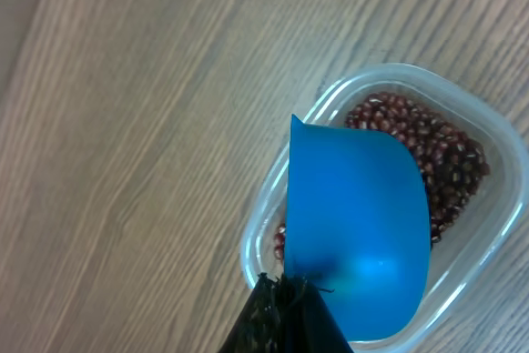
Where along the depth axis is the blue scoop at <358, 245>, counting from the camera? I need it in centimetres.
10.2 cm.
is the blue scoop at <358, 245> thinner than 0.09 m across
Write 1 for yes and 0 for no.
1
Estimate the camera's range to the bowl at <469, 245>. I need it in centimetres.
19.1 cm.
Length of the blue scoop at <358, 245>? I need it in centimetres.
6.9 cm.
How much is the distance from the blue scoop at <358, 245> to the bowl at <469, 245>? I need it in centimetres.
11.8 cm.
